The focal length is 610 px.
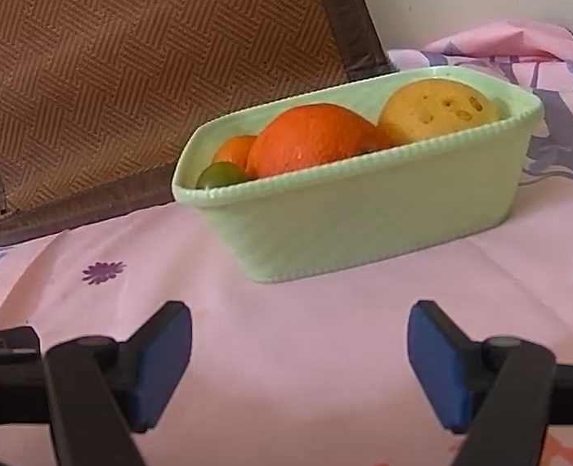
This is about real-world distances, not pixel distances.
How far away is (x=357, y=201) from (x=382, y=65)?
278 mm

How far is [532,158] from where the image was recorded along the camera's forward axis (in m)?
0.316

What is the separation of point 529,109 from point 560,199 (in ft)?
0.150

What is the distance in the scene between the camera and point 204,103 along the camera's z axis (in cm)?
49.4

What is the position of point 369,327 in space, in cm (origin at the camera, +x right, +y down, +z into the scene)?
(3.1, 3.5, 22.3)

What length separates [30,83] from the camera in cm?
47.1

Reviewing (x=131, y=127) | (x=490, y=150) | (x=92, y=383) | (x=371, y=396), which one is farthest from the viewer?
(x=131, y=127)

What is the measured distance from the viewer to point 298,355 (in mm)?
218

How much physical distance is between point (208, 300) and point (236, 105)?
264 mm

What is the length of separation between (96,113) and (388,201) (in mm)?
327

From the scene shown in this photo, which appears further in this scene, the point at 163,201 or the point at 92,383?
the point at 163,201

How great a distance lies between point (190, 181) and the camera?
284 millimetres

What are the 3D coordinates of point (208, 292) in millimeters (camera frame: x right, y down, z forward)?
(-36, 27, 277)

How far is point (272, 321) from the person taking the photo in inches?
9.50

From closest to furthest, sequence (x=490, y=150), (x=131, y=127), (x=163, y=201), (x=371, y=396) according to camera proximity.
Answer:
(x=371, y=396) < (x=490, y=150) < (x=163, y=201) < (x=131, y=127)

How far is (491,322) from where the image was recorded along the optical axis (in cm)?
20.5

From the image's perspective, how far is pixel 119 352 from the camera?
0.095m

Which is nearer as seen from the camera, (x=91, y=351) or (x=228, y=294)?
(x=91, y=351)

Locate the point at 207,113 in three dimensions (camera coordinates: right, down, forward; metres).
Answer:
(-0.066, -0.099, 0.496)

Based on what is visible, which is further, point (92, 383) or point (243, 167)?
point (243, 167)

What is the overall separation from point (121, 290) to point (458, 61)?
0.324 metres

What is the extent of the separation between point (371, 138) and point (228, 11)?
0.852 feet

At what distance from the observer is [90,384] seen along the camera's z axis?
8.0 centimetres
